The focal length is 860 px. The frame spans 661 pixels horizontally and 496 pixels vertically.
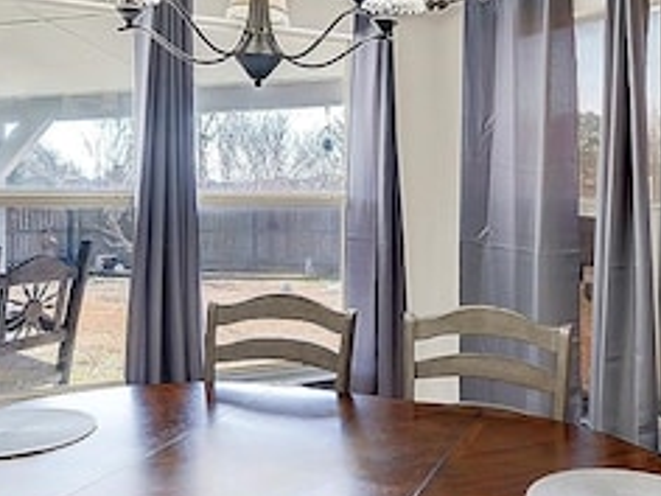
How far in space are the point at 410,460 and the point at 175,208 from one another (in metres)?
1.74

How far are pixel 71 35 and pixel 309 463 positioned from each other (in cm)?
232

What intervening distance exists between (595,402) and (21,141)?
235 centimetres

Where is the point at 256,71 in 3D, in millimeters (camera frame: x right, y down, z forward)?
(-163, -408, 1964)

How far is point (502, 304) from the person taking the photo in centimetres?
329

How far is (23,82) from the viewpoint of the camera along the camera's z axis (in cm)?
341

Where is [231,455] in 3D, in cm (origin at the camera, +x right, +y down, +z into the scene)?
(-20, 43, 185)

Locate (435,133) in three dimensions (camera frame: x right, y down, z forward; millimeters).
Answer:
(490, -530, 3852)

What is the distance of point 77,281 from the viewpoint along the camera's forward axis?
11.6ft

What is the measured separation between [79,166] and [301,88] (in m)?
1.00

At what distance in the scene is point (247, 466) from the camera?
1778mm

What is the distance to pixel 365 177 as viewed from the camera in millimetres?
3670

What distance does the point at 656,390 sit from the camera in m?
2.68

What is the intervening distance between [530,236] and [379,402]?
1.18 meters

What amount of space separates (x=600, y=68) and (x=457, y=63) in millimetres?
860

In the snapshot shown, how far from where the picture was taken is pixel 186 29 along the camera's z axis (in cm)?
331

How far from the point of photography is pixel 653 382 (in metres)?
2.67

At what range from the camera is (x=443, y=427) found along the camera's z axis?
6.68 ft
